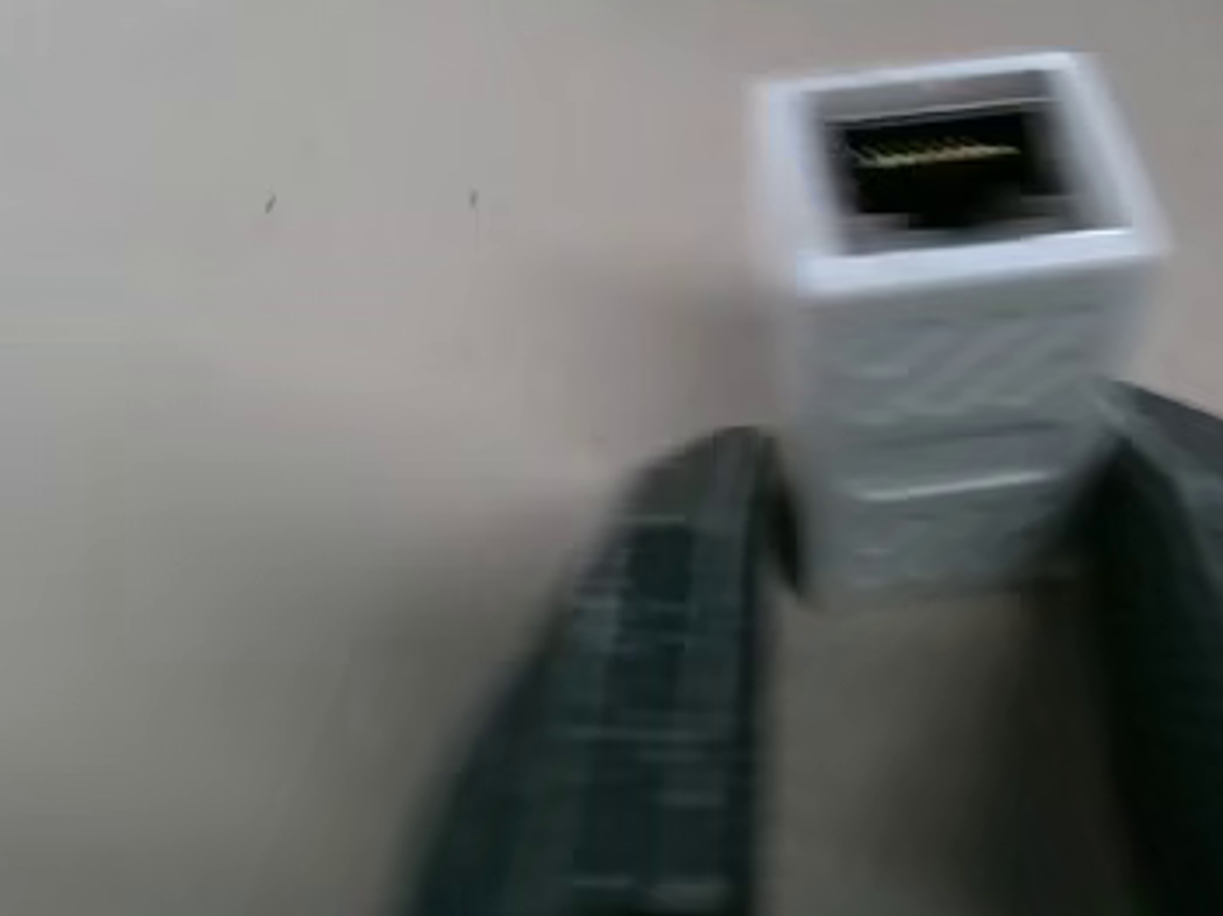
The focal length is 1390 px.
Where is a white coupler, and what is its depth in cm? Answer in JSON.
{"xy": [955, 323], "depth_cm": 8.5}
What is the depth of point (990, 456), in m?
0.094
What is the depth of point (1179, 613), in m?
0.079
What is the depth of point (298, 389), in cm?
10.8
